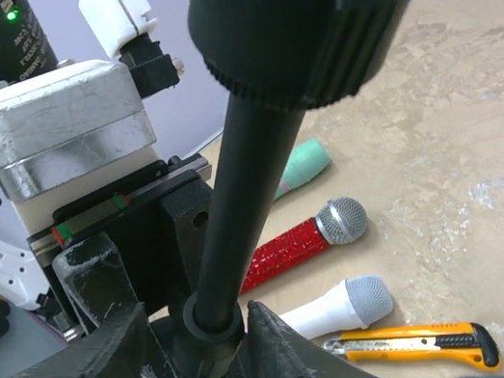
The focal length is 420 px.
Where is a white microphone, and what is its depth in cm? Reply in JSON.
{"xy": [358, 301], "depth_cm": 38.3}
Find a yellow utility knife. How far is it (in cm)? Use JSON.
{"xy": [454, 341], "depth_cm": 34.4}
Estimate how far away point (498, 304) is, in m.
0.354
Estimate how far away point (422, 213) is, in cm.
43.2
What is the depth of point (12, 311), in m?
0.813
